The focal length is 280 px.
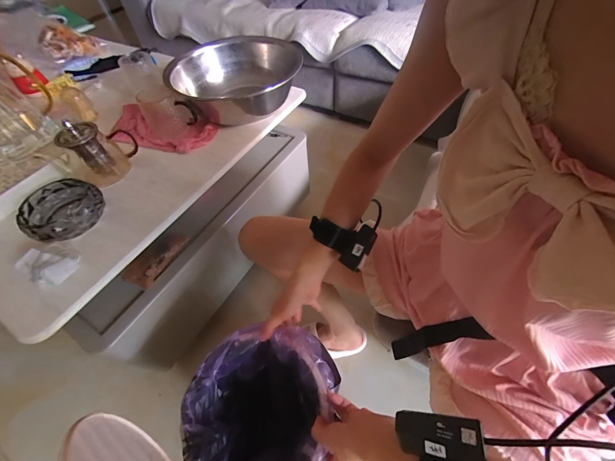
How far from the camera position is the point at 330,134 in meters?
1.418

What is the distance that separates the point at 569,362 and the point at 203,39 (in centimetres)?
211.1

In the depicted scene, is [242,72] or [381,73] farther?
[381,73]

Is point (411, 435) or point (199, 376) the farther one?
point (199, 376)

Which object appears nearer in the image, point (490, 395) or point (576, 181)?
point (576, 181)

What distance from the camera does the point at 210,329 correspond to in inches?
32.82

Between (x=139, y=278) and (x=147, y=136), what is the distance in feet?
1.053

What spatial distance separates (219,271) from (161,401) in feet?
1.257

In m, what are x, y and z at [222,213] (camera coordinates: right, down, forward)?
(-0.211, -0.041, 0.682)

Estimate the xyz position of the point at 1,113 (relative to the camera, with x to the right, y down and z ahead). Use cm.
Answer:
(-60.9, -23.3, 55.0)

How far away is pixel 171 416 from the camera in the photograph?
0.729 metres

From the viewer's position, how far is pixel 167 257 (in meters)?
0.613

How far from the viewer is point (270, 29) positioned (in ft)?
4.392

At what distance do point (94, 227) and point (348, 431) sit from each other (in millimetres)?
529

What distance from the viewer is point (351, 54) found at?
3.754ft

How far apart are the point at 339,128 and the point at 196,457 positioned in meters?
1.384

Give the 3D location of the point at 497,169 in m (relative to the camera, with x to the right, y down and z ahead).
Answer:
(0.155, -0.050, 0.225)

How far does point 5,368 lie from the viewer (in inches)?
33.62

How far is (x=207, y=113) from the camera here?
646 millimetres

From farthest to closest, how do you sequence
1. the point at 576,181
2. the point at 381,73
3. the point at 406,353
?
1. the point at 381,73
2. the point at 406,353
3. the point at 576,181

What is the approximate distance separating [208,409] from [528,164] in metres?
0.551

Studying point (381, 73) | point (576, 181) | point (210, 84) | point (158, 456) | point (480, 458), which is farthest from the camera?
point (381, 73)

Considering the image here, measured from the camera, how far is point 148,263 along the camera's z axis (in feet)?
1.924
